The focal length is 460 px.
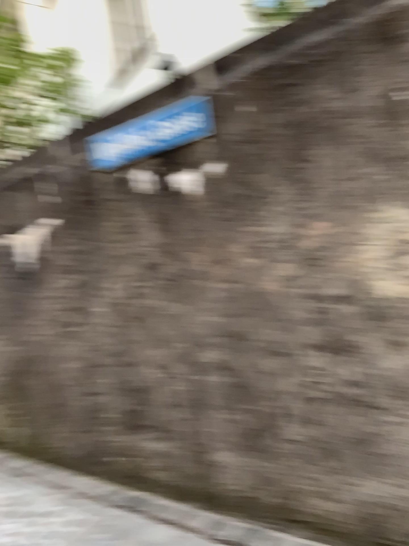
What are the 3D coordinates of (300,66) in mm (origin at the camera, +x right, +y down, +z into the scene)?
(435, -939, 2094)

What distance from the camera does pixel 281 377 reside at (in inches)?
85.5

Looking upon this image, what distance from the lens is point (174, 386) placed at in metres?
2.54

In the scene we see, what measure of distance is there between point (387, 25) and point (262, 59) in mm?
574

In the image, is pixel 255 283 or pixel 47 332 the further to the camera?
pixel 47 332

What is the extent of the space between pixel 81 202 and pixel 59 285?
59 centimetres

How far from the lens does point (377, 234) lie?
1.91m

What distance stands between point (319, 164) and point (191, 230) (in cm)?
76

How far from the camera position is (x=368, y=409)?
1935 millimetres

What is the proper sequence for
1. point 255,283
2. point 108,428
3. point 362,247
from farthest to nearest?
1. point 108,428
2. point 255,283
3. point 362,247

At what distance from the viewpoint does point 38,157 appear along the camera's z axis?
128 inches

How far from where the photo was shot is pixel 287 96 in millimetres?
2131

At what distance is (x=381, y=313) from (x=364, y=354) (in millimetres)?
189

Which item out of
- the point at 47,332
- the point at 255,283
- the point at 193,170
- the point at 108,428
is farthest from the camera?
the point at 47,332

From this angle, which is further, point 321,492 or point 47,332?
point 47,332

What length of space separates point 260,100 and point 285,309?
101cm

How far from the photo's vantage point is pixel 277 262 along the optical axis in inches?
85.9

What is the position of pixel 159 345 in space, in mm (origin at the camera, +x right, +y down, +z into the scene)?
(-259, 421, 2602)

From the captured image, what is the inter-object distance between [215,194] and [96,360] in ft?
4.36

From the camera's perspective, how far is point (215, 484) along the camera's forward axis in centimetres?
239

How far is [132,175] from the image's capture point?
2.71m

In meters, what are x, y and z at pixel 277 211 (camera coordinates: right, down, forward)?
(0.34, -0.29, 2.18)

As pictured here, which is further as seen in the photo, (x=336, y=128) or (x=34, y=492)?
(x=34, y=492)
